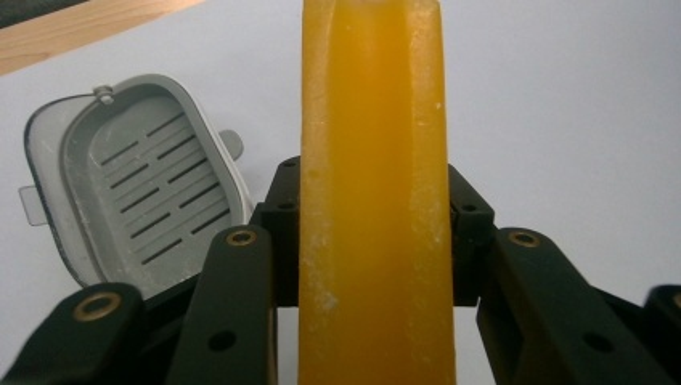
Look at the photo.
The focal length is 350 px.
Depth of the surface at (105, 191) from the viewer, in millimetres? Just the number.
197

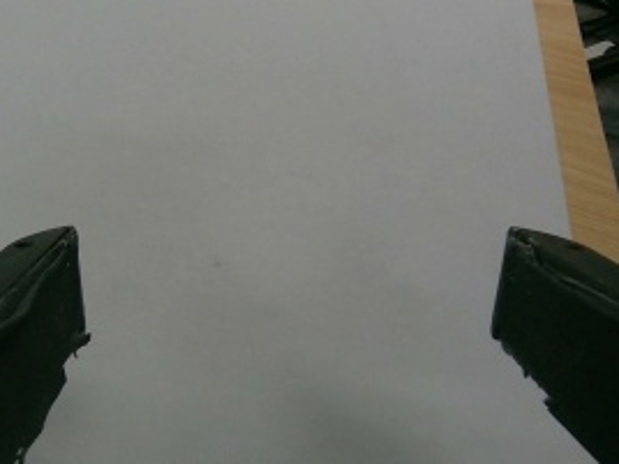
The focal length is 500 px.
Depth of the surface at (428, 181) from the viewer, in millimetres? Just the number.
190

